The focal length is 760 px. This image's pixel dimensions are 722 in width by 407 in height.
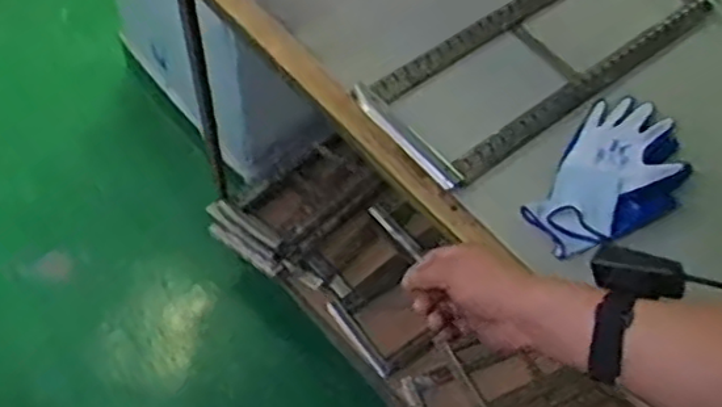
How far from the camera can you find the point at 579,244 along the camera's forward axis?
0.852 metres

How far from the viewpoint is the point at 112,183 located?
1.869 metres

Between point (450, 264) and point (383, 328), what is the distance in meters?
0.856

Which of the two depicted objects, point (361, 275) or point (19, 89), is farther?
point (19, 89)

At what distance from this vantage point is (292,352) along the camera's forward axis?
5.510 ft

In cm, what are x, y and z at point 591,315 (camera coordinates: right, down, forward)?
(18.6, 9.0, 61.2)

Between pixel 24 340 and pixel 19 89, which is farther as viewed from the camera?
pixel 19 89

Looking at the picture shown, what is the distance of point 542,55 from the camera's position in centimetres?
101.4

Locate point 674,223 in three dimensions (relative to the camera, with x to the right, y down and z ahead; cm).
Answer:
(36.6, 2.4, 88.8)

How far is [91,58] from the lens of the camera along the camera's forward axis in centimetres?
219.6

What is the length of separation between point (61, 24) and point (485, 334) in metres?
1.946

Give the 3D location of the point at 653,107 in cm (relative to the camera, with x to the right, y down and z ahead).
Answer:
(36.9, -12.2, 96.0)

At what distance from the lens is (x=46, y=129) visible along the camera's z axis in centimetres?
210.9

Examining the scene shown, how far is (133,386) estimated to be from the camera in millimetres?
1583

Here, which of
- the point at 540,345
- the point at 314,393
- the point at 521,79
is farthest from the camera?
the point at 314,393

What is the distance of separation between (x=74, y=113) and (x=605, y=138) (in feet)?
5.412

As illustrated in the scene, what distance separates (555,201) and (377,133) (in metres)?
0.223

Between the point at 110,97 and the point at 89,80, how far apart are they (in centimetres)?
10.0

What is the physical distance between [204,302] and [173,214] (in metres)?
0.231

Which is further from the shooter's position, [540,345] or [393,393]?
[393,393]

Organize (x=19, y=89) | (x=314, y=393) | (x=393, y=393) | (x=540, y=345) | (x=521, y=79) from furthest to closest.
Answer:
(x=19, y=89) → (x=314, y=393) → (x=393, y=393) → (x=521, y=79) → (x=540, y=345)

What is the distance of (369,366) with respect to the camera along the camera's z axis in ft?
4.908

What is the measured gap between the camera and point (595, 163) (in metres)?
0.883
